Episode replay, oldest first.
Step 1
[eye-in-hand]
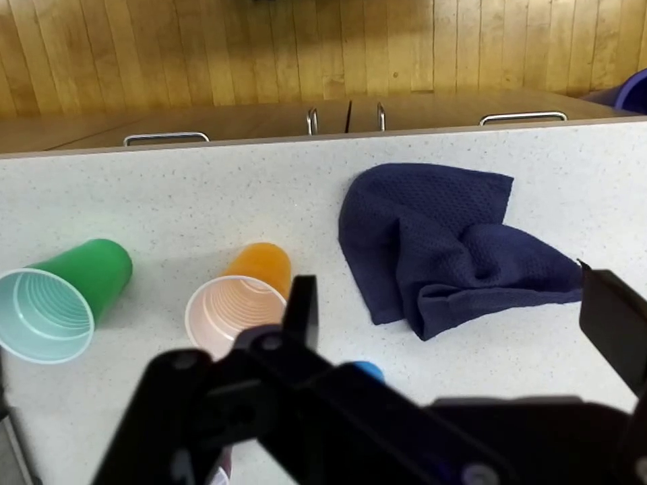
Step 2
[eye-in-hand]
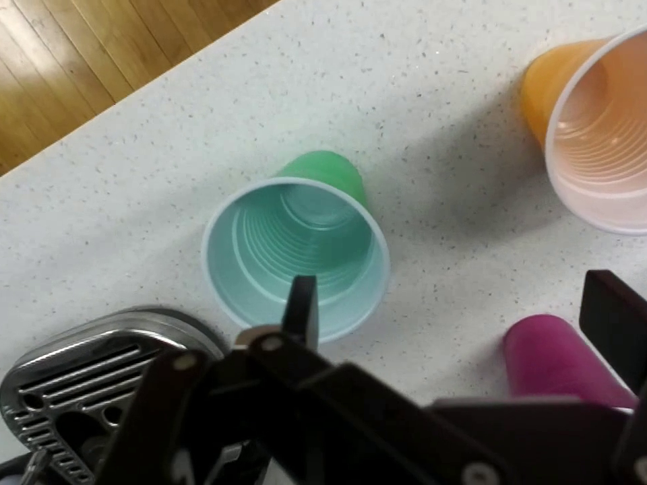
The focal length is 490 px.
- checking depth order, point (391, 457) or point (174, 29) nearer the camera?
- point (391, 457)
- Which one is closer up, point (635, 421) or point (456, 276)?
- point (635, 421)
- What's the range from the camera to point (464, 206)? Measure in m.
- about 0.34m
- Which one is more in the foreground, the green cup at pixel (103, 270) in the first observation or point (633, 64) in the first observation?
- the green cup at pixel (103, 270) in the first observation
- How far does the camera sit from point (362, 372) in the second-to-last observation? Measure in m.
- about 0.10m
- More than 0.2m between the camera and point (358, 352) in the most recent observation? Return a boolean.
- true
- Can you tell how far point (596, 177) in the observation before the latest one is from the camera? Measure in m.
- about 0.47m
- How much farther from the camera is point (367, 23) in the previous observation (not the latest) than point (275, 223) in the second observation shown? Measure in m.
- 0.90m
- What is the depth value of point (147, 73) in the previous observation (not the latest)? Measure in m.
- about 1.29m
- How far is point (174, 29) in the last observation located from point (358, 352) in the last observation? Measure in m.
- about 0.97m
